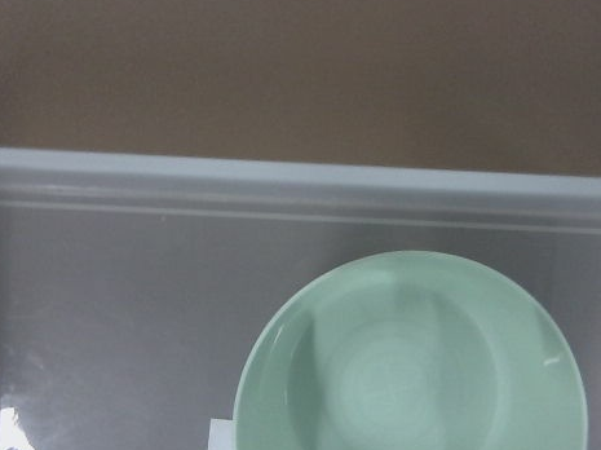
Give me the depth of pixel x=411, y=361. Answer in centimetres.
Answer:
Roughly 25.2cm.
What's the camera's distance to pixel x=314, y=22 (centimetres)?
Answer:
Roughly 24.8cm.
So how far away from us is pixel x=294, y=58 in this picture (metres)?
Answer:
Roughly 0.249m.
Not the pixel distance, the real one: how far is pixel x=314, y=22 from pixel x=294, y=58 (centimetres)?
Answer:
Roughly 1.7cm.
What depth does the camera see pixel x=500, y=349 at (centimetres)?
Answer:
Roughly 24.5cm.
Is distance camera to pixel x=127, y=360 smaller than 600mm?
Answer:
Yep.
